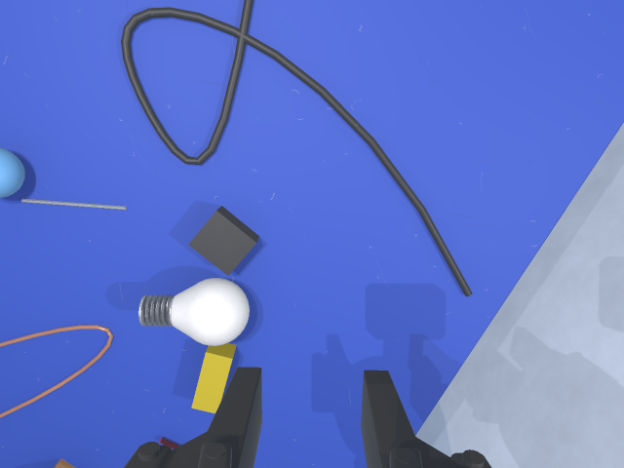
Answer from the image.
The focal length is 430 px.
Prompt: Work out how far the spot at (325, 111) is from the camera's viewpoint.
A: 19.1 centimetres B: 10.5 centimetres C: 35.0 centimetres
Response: C

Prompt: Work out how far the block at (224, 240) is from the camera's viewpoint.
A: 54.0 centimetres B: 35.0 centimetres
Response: B

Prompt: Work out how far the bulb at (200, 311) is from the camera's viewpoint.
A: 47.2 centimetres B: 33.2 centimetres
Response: B

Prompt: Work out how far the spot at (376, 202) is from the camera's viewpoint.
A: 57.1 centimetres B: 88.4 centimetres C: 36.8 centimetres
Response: C

